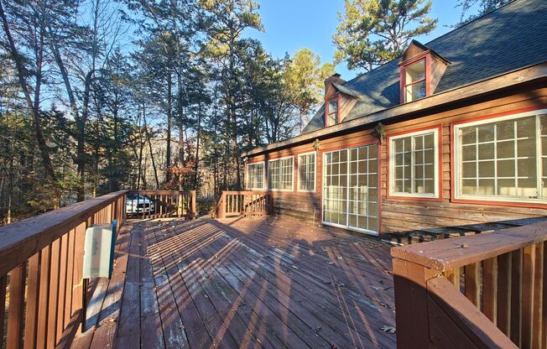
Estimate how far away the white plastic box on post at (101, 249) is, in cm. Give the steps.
Opposite edges: (101, 224), (96, 278)
Real span ~ 36.7 cm
Span in pixels = sqrt((101 - 96)**2 + (278 - 224)**2) = 54 px
Focal length ~ 250 px
Distance = focal length * real span / span in pixels = 250 * 36.7 / 54 = 169.9 cm
